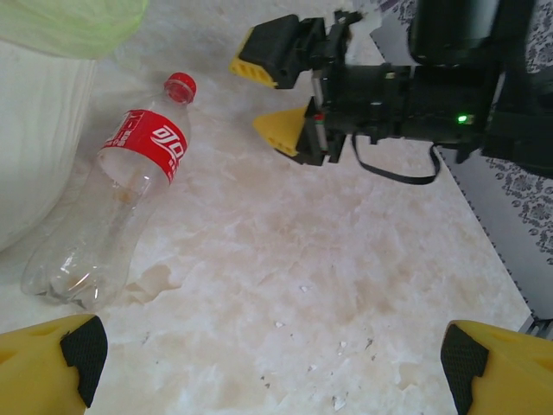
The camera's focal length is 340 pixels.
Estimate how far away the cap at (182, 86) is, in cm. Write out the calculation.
Actual span ≈ 2.8 cm
Endpoints: (172, 97), (191, 78)
Span in the image = √((191 − 172)² + (97 − 78)²) = 27 px
Depth = focal length × actual span / span in the image = 340 × 2.8 / 27 = 35.3 cm
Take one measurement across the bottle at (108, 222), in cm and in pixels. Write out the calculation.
Actual span ≈ 23.0 cm
Endpoints: (58, 302), (195, 87)
Span in the image = √((195 − 58)² + (302 − 87)²) = 255 px
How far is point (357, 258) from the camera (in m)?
0.43
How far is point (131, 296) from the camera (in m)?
0.28
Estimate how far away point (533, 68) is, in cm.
57.7
